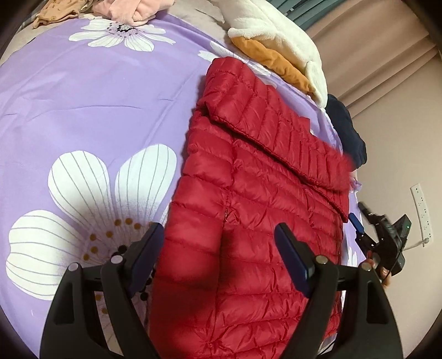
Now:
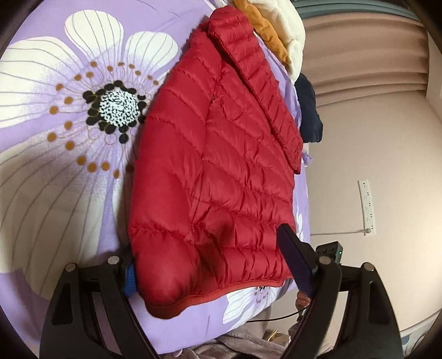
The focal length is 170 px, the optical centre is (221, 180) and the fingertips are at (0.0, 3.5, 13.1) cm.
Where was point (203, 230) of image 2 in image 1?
[220, 345]
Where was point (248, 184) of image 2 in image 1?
[274, 289]
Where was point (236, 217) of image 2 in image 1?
[257, 325]
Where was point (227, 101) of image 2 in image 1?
[244, 207]
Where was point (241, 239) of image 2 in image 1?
[260, 340]
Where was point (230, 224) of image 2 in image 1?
[249, 334]
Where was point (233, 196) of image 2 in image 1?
[253, 311]
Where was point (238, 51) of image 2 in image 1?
[252, 123]
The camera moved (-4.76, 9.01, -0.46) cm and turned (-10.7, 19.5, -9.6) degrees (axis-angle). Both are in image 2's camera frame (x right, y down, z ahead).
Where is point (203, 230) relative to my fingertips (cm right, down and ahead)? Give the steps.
Match in image 1: (220, 345)
Lens distortion: too large to triangulate
Depth by eye ≈ 11.9 cm
Right of the camera = (x − centre x) × depth / focal length = (203 − 221) × 11.9 / 170 = -1.3 cm
Down from the camera = (y − centre y) × depth / focal length = (230 − 180) × 11.9 / 170 = 3.5 cm
Offset = (right, down, depth) − fingertips = (-1.3, 3.5, 11.9) − (0.0, 3.5, 13.1) = (-1.3, 0.0, -1.2) cm
If I closed now, would that point be between the fingertips? yes
